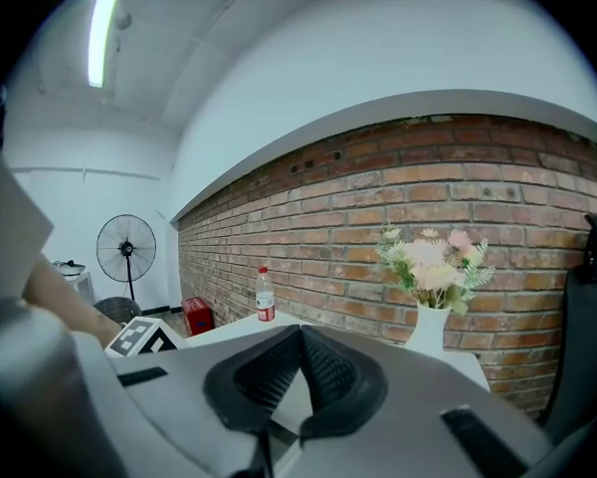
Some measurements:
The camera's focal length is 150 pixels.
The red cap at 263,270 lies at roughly 49.0 cm from the camera.
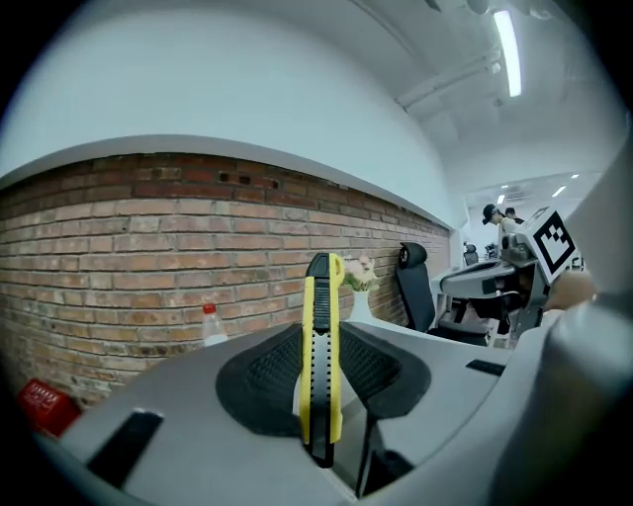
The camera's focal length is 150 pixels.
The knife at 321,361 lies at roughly 9.8 cm from the camera.
